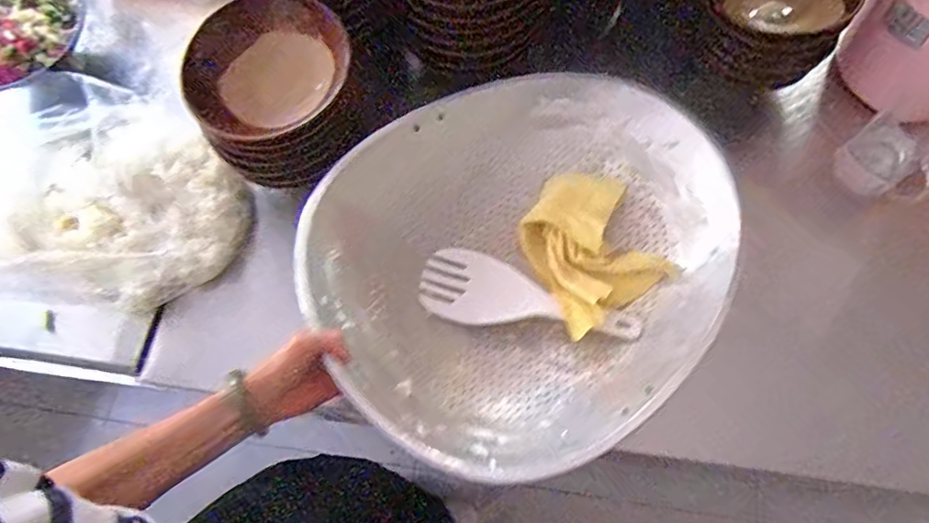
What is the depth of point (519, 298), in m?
0.639
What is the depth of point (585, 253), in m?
0.625
